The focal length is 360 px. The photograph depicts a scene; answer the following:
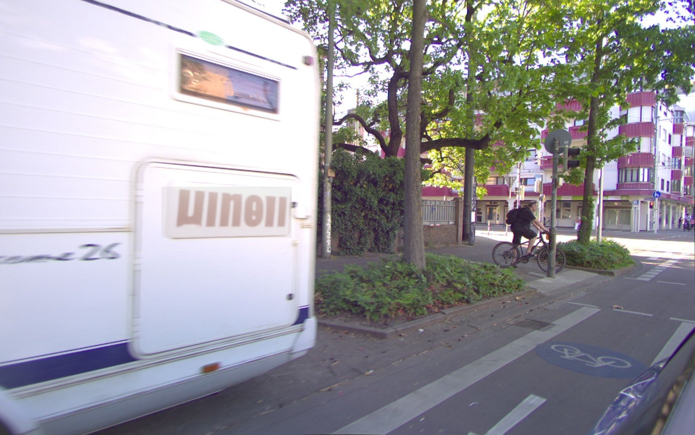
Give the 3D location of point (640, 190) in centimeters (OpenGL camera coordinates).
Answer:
(2755, 200, -3329)

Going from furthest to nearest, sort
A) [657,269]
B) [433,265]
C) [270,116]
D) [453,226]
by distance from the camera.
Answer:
[453,226] > [657,269] > [433,265] > [270,116]

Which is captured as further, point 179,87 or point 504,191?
point 504,191

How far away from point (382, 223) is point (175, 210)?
30.3 ft

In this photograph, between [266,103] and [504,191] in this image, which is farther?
[504,191]

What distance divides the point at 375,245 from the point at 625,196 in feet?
116

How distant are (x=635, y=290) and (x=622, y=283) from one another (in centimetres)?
87

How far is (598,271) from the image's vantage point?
9.51m

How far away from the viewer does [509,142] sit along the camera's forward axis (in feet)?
44.7

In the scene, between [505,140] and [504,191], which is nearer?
[505,140]

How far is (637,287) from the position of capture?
25.0ft

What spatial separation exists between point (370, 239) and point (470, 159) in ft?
25.6

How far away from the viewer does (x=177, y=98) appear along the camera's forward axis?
2144mm

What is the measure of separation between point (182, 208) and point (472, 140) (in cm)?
1367

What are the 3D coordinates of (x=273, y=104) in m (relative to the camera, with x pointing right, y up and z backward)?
(-0.50, 0.75, -2.58)

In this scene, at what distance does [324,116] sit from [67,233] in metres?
1.80

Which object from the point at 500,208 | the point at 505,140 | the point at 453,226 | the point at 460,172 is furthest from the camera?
the point at 500,208

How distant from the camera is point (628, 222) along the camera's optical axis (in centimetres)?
3770

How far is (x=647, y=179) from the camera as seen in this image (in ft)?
110

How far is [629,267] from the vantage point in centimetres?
1014

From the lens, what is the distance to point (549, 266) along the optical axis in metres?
9.18

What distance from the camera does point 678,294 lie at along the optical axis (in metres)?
6.97

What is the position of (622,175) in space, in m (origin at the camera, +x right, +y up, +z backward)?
(27.38, 3.52, -35.17)
